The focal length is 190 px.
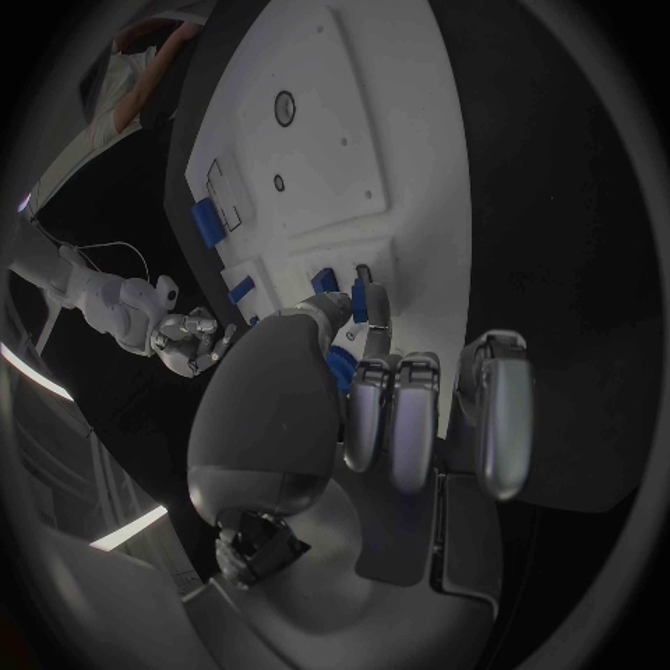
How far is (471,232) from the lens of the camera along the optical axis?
0.086 m

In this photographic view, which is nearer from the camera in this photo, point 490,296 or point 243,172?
point 490,296

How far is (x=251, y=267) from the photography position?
22.6 centimetres

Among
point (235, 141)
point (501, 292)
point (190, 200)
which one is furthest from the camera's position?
point (190, 200)

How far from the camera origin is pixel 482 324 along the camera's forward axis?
0.110m

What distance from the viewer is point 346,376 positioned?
0.226 m

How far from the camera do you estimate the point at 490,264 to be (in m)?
0.088

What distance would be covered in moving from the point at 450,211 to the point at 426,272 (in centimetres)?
3.7

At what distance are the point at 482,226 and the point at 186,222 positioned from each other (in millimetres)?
531

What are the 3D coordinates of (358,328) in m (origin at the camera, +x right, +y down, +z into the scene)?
(0.019, -0.007, 0.183)

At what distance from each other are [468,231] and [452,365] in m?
0.090

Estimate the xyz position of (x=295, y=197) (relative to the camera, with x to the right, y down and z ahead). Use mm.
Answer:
(-34, -89, 132)

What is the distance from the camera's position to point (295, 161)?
0.113 metres

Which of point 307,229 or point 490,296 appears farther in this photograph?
point 307,229

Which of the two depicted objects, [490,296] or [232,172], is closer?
[490,296]

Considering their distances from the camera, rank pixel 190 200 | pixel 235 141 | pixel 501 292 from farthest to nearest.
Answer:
pixel 190 200
pixel 235 141
pixel 501 292

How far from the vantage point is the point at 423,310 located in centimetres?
13.4

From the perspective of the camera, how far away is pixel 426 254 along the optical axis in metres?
0.110

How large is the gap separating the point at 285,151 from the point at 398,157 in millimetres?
83

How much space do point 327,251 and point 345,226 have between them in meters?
0.023

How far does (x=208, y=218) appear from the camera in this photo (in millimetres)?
210

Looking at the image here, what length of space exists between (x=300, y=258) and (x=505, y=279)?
0.537 feet

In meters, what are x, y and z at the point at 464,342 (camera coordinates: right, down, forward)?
(0.096, 0.003, 0.125)
